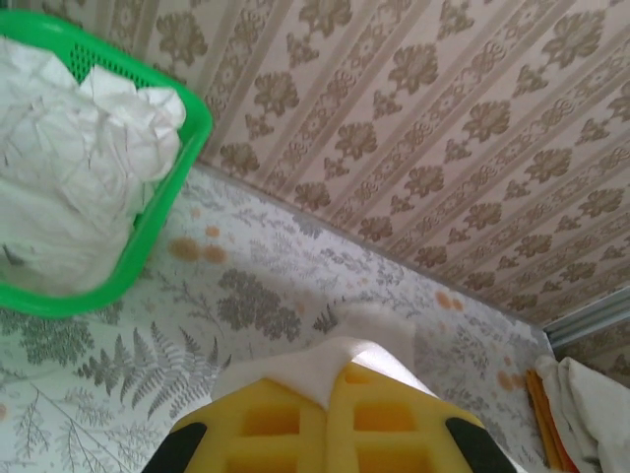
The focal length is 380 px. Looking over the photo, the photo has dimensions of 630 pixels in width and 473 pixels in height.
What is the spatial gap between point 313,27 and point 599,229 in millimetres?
621

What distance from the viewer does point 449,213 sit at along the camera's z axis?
694 mm

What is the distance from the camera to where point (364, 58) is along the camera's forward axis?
20.00 inches

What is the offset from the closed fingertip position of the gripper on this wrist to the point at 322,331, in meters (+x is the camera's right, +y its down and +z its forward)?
(0.004, 0.100, 0.454)

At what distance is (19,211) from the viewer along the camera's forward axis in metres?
0.395

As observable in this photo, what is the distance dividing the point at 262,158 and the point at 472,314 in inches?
20.50

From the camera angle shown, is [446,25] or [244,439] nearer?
[244,439]

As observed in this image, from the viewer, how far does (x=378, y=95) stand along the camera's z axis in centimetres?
54.4

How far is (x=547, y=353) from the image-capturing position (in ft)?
2.777

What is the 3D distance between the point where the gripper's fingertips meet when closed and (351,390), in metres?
0.021

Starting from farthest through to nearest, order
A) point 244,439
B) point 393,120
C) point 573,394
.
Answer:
point 573,394, point 393,120, point 244,439

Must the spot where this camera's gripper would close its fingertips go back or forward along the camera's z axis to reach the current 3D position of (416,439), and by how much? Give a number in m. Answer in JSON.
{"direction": "back", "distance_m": 0.034}

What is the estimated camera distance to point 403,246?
0.763 metres

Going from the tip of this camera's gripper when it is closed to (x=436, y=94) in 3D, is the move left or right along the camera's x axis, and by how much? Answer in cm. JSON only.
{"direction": "right", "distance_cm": 16.4}

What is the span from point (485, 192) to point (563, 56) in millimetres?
230

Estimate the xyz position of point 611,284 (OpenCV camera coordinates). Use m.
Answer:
(0.628, 0.101, 0.811)

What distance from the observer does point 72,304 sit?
30.6 cm

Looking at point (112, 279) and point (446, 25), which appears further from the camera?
point (446, 25)

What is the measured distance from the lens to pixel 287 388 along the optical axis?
0.249ft

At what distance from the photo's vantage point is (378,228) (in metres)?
0.731

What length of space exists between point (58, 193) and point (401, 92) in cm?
45.2

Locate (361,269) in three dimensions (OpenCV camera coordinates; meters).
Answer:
(0.076, 0.057, 0.673)

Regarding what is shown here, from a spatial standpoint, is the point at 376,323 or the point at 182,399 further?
the point at 376,323

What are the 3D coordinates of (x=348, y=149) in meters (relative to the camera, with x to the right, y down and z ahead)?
(0.049, -0.140, 0.611)

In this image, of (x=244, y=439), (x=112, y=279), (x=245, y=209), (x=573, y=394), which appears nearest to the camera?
(x=244, y=439)

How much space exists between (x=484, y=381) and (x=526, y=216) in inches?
12.02

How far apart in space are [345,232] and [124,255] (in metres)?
0.443
